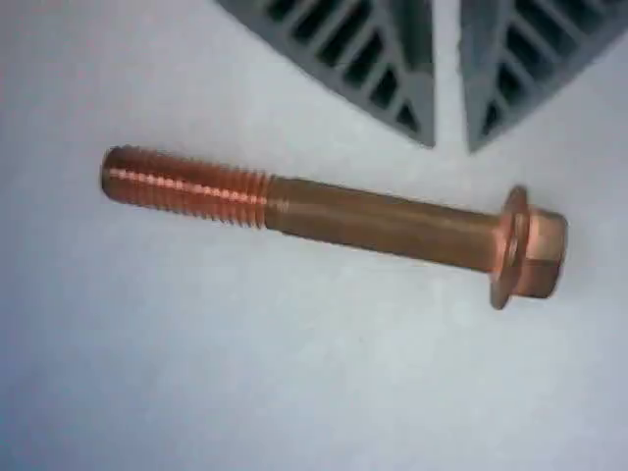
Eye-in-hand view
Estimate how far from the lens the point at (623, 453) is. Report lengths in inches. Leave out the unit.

5.7

